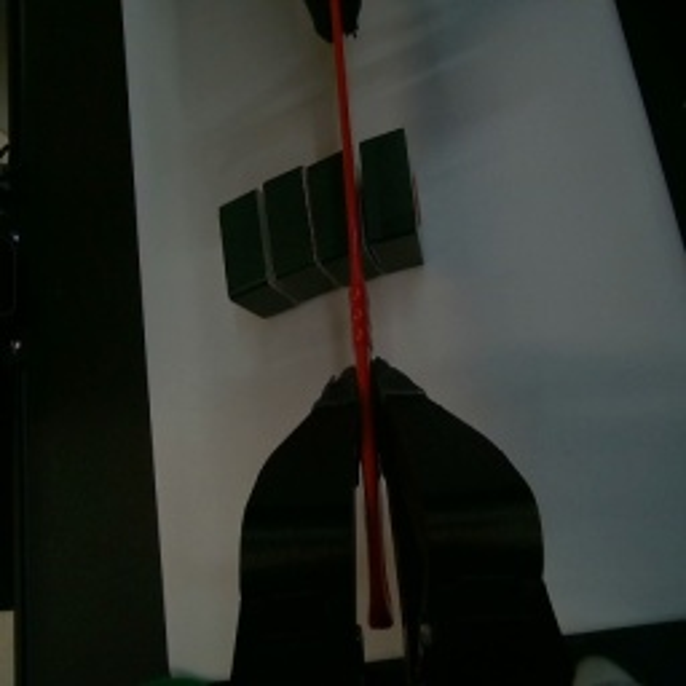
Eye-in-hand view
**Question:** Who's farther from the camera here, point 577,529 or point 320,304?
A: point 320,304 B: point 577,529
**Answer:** A: point 320,304

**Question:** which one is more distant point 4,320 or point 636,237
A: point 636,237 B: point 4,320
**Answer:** B: point 4,320

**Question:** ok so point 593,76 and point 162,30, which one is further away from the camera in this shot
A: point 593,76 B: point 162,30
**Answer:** B: point 162,30

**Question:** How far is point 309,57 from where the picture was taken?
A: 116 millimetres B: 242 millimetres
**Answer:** B: 242 millimetres

